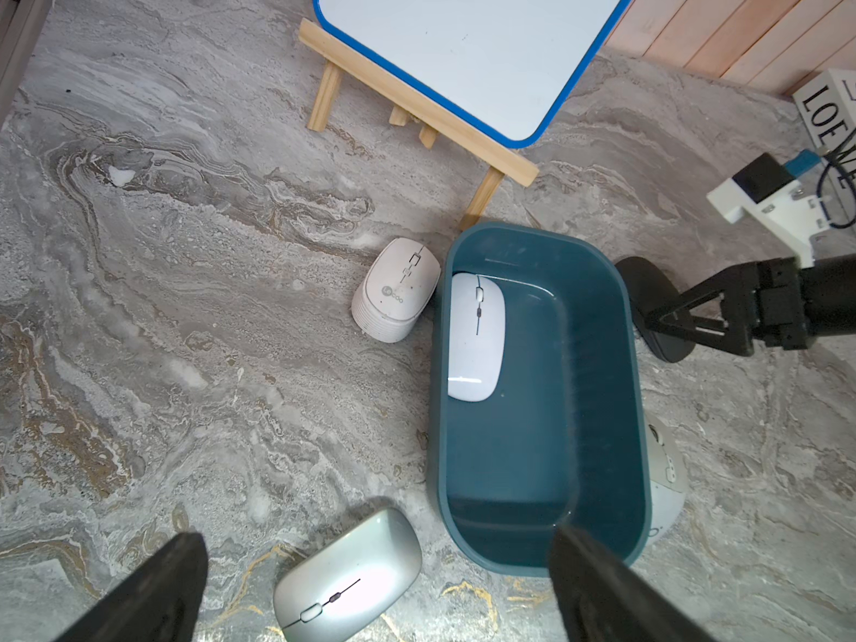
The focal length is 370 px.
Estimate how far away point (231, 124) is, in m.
0.350
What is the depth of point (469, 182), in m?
0.383
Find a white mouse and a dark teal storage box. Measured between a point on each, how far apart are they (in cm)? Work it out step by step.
White mouse: pixel (476, 305), depth: about 31.1 cm
Dark teal storage box: pixel (534, 455), depth: about 31.9 cm
Gap in the image plane: about 13.2 cm
Depth gap = 31.9 - 31.1 = 0.8 cm
Distance = sqrt(gap in the image plane^2 + depth gap^2) = sqrt(13.2^2 + 0.8^2) = 13.2 cm
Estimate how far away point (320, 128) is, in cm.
36.1
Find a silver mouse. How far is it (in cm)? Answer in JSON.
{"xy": [334, 593], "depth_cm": 25.4}
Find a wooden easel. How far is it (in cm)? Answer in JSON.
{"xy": [414, 105], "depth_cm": 29.2}
